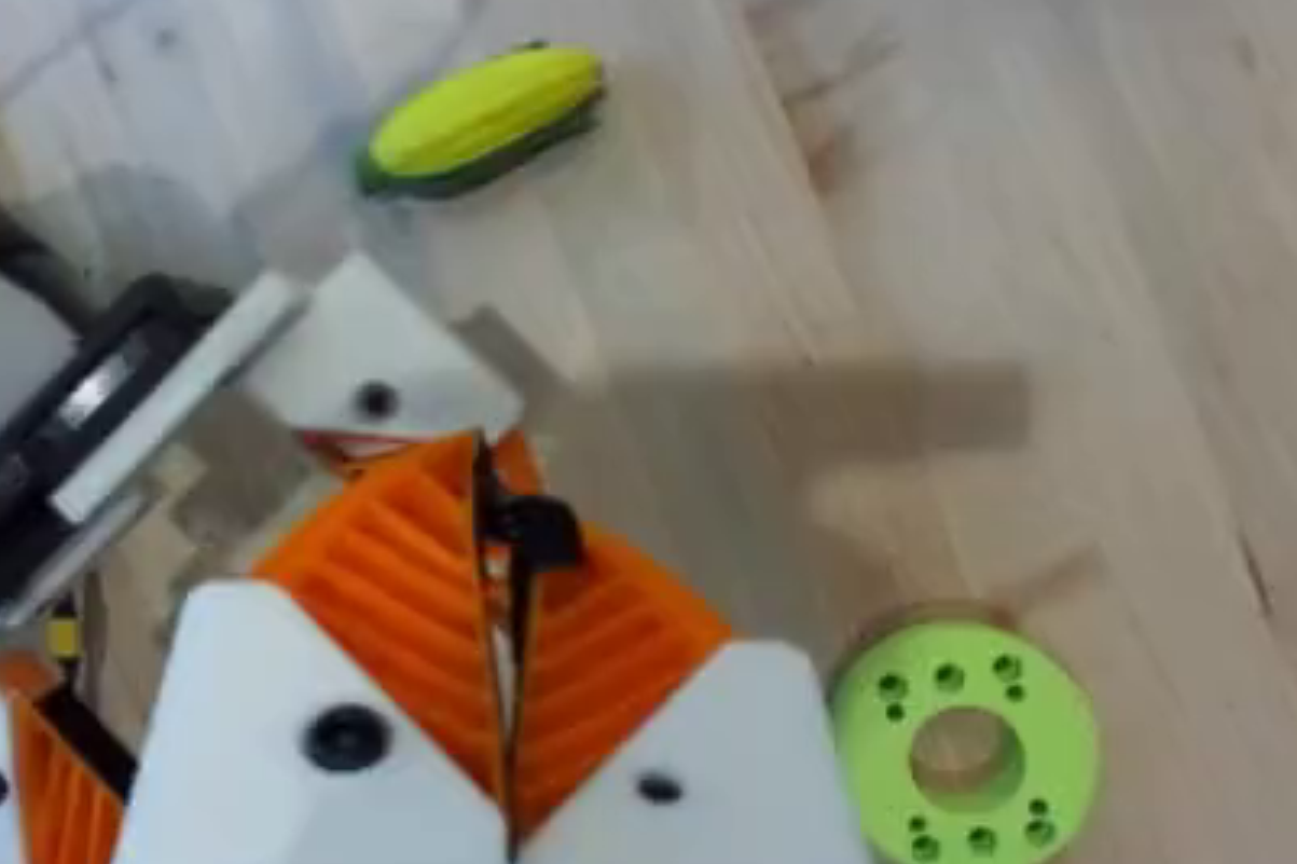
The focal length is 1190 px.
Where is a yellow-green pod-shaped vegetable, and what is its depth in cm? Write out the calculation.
Position in the image: (480, 114)
Opposite edges: (359, 186), (598, 58)
Span in pixels = √((598 − 359)² + (186 − 58)²) = 271 px
Physical span ≈ 9.3 cm
Distance = focal length × physical span / span in pixels = 1190 × 9.3 / 271 = 40.8 cm
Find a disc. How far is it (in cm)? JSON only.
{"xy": [962, 749], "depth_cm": 41.9}
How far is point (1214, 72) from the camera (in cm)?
39.8
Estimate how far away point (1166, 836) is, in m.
0.414
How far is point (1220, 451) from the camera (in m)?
0.404
